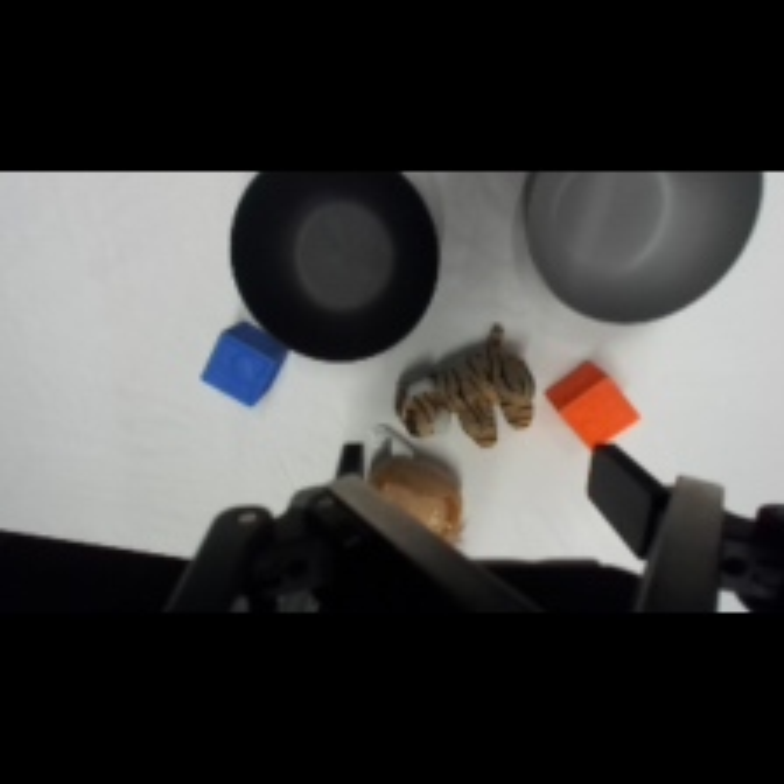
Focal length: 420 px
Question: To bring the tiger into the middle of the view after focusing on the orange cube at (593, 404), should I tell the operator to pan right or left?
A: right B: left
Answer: B

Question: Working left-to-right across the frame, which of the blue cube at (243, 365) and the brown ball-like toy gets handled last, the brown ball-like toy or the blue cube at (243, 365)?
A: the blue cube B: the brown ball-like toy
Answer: B

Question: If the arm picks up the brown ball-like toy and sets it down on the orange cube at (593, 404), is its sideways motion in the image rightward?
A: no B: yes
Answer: B

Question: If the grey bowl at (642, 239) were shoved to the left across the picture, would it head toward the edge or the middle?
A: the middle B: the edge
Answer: A

